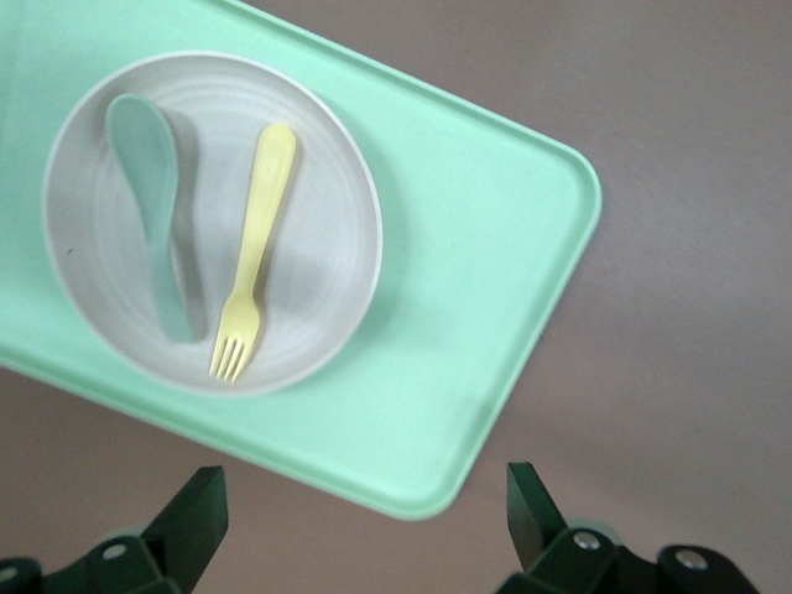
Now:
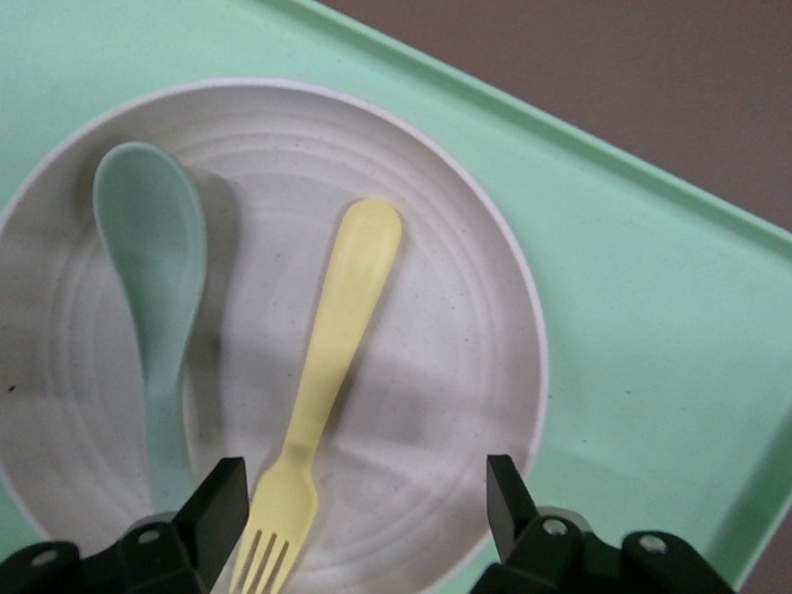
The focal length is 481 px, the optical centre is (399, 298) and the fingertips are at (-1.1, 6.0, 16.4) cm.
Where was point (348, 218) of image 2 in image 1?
[263, 137]
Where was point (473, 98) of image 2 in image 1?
[337, 56]
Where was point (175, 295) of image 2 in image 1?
[161, 191]
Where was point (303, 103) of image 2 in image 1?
[227, 64]
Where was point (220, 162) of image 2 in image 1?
[182, 104]
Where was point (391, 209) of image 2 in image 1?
[289, 130]
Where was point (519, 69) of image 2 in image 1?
[365, 35]
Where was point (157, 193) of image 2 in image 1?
[144, 126]
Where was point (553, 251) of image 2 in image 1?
[396, 153]
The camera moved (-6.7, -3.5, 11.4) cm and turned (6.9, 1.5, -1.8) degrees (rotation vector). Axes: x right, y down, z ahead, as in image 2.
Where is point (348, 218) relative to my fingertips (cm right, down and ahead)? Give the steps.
In image 1: (263, 137)
Lens distortion: small
Corrected for the turn = (263, 137) rotated by (-6.9, -1.5, 1.8) degrees = (258, 194)
Shift in x = 258 - 348 = -90 px
Pixels from centre = 258 - 399 = -141 px
Depth = (focal length * move right - pixels from centre * move ahead) / shift = (481 * (-6.7) - (-141) * 11.4) / (-90) = (-3222.7 - (-1607.4)) / (-90) = -1615.3 / (-90) = 17.9 cm
Right of the camera = (x - centre x) * depth / focal length = (348 - 399) * 17.9 / 481 = -1.9 cm
Down from the camera = (y - centre y) * depth / focal length = (218 - 298) * 17.9 / 481 = -3.0 cm
Offset = (right, down, depth) - fingertips = (-1.9, -3.0, 17.9) - (-1.1, 6.0, 16.4) = (-0.8, -9.0, 1.5) cm
Between the fingers? no
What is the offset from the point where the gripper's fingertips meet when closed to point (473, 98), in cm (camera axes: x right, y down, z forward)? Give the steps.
In image 1: (337, 56)
Lens distortion: small
Corrected for the turn = (337, 56) rotated by (-6.9, -1.5, 1.8) degrees = (334, 122)
Shift in x = 334 - 473 = -139 px
Pixels from centre = 334 - 399 = -65 px
Depth = (focal length * move right - pixels from centre * move ahead) / shift = (481 * (-6.7) - (-65) * 11.4) / (-139) = (-3222.7 - (-741)) / (-139) = -2481.7 / (-139) = 17.9 cm
Right of the camera = (x - centre x) * depth / focal length = (473 - 399) * 17.9 / 481 = 2.8 cm
Down from the camera = (y - centre y) * depth / focal length = (98 - 298) * 17.9 / 481 = -7.4 cm
Offset = (right, down, depth) - fingertips = (2.8, -7.4, 17.9) - (-1.1, 6.0, 16.4) = (3.9, -13.4, 1.5) cm
Between the fingers? no
